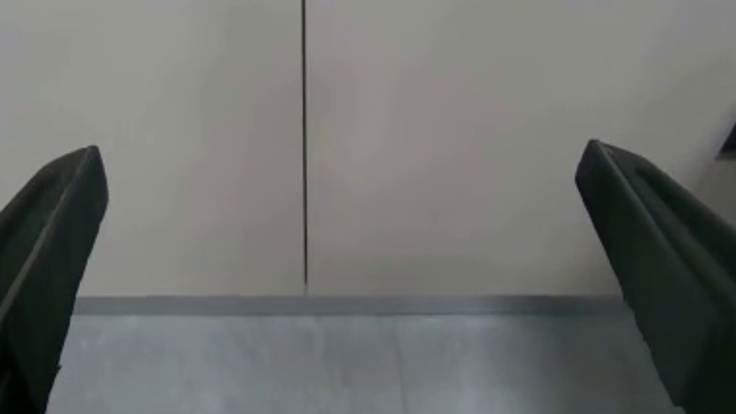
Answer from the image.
Quick one: depth of the closed cupboard doors at column 301, row 51? Give it in metres.
0.538 meters.
Identify whichever of the spot at column 554, row 152 and the grey floor at column 321, row 411 lies farther from the camera.
The grey floor at column 321, row 411.
Does the spot at column 562, row 397 sit beyond the 1 meter mark from the camera?
No.
Is the spot at column 313, row 197 farther from the camera than the spot at column 535, row 67, or is it the other way around?
The spot at column 313, row 197.
